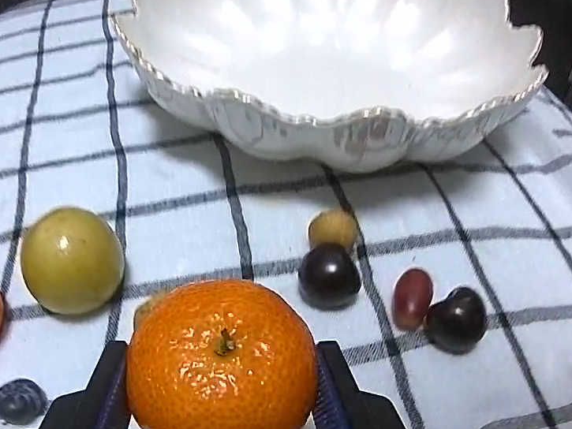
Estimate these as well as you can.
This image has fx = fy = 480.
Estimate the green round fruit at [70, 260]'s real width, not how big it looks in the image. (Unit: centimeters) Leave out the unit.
4.7
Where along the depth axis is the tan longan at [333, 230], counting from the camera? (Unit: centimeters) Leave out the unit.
22.4
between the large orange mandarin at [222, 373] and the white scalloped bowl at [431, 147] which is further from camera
white scalloped bowl
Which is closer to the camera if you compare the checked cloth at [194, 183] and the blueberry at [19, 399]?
blueberry
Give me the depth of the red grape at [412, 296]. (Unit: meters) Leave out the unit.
0.202
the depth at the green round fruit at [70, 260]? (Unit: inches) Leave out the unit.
7.8
